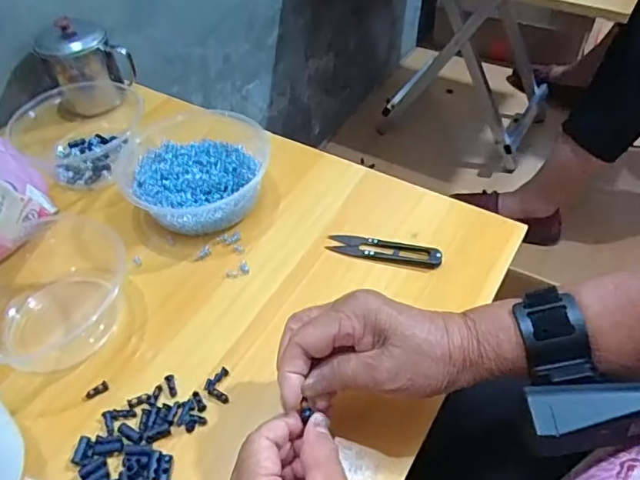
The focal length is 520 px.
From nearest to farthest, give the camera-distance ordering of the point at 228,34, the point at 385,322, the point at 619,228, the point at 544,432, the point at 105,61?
the point at 544,432 → the point at 385,322 → the point at 105,61 → the point at 228,34 → the point at 619,228

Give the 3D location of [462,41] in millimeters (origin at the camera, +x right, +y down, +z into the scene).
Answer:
(288, -401, 1047)

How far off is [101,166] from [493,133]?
38.21 inches

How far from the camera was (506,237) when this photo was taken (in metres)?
0.469

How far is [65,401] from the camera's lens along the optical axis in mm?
393

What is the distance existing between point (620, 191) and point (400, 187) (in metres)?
0.907

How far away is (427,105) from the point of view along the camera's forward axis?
4.464 feet

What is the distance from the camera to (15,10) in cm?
70.3

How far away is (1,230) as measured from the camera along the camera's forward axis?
449 millimetres

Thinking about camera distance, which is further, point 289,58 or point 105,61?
point 289,58

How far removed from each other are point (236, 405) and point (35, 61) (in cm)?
47.0

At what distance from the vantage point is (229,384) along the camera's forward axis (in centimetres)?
39.5

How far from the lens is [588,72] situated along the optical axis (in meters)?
1.270

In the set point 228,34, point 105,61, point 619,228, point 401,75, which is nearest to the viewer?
point 105,61

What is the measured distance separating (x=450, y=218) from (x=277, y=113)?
0.670 m

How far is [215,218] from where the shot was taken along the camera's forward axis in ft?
1.559

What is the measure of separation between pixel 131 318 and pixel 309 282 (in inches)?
6.05

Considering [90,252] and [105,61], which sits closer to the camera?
[90,252]

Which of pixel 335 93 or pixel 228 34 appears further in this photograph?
pixel 335 93

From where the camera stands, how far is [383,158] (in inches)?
51.04

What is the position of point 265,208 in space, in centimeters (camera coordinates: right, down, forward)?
(-5.5, -3.2, 51.6)

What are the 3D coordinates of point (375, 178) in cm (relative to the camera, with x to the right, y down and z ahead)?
(5.6, -6.2, 52.7)
